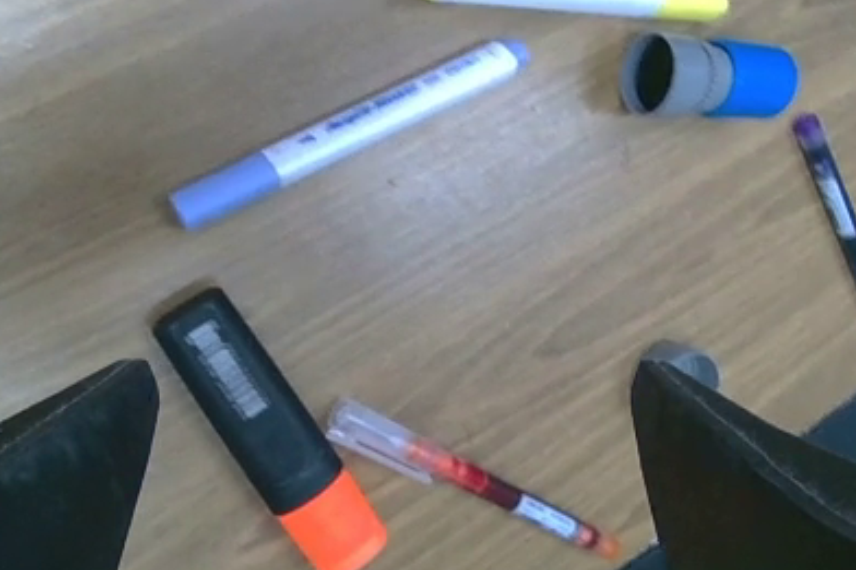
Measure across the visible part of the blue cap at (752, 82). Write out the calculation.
True span ≈ 2.5 cm
Endpoints: (751, 117), (755, 45)
Apparent span = sqrt((755 - 751)^2 + (117 - 45)^2) = 72 px
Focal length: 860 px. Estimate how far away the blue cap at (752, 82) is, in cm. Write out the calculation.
Depth = focal length * true span / apparent span = 860 * 2.5 / 72 = 29.9 cm
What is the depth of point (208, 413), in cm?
26.1
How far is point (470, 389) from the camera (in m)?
0.310
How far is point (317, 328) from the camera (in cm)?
28.0
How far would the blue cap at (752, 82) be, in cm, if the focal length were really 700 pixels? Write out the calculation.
Depth = focal length * true span / apparent span = 700 * 2.5 / 72 = 24.3 cm
